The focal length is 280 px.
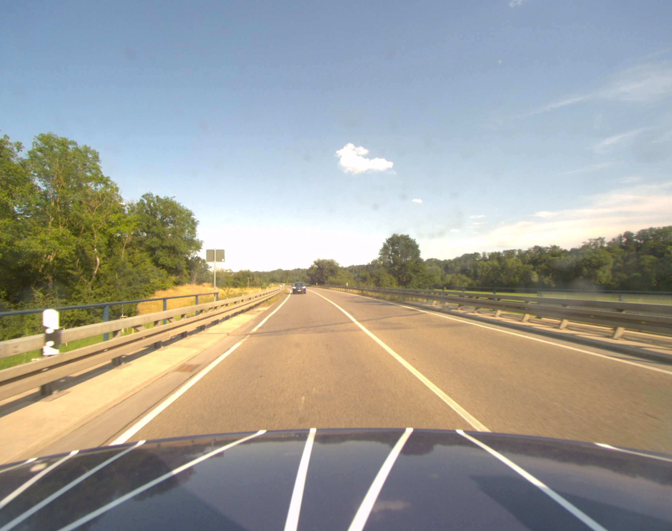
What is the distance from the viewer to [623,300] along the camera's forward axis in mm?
7622

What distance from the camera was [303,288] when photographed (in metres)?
38.5

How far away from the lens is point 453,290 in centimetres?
1617

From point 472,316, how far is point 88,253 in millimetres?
35334

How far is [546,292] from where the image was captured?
32.6 ft

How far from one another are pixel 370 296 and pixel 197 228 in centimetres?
5957

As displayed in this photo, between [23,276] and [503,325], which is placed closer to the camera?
[503,325]

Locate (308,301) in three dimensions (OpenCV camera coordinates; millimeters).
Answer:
(-2455, 3037, 23537)

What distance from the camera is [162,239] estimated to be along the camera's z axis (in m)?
57.0

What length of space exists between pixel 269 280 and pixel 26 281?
49.0 meters

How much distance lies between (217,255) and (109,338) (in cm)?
904

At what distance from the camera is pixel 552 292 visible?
9726 millimetres

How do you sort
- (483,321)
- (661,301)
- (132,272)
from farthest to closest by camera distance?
(132,272), (483,321), (661,301)

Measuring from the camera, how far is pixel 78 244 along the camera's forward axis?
23.4 meters

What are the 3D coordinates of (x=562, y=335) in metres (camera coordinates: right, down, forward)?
(5.71, 1.80, 7.66)

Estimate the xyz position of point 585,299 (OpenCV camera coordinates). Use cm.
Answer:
(691, 98, 856)

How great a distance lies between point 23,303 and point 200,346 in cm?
3069

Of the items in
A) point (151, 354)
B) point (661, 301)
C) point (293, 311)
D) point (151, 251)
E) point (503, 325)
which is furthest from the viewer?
point (151, 251)

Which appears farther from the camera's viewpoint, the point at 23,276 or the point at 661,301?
the point at 23,276

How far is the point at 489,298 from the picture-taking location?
11.2 m

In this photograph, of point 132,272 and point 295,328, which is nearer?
point 295,328

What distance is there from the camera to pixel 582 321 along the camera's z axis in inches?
285

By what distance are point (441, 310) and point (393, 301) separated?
713 cm
